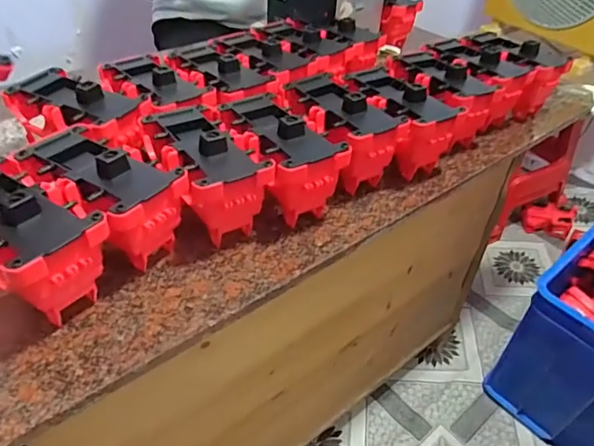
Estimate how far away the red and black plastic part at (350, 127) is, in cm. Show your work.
Edge pixels: (305, 78), (377, 184)
True size ≈ 15.0 cm
Apparent size = √((377 − 305)² + (184 − 78)²) = 128 px
Focal length ≈ 480 px
Depth = focal length × true size / apparent size = 480 × 15.0 / 128 = 56.2 cm
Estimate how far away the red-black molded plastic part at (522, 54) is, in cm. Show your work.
Edge pixels: (478, 33), (532, 115)
True size ≈ 14.9 cm
Apparent size = √((532 − 478)² + (115 − 33)²) = 98 px
Depth = focal length × true size / apparent size = 480 × 14.9 / 98 = 73.0 cm
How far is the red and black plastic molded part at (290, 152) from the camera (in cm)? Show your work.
Edge pixels: (247, 97), (322, 216)
True size ≈ 15.0 cm
Apparent size = √((322 − 247)² + (216 − 97)²) = 141 px
Depth = focal length × true size / apparent size = 480 × 15.0 / 141 = 51.1 cm
